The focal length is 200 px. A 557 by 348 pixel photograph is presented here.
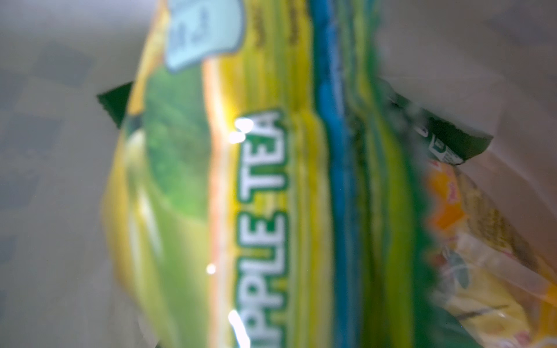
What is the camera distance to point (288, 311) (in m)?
0.057

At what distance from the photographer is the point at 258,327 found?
0.056m

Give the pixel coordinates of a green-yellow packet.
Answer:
(241, 196)

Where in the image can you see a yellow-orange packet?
[482,256]

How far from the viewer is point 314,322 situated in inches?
2.26

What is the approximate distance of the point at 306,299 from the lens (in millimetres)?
58

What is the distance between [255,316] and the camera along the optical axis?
57 millimetres

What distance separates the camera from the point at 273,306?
5.7 centimetres
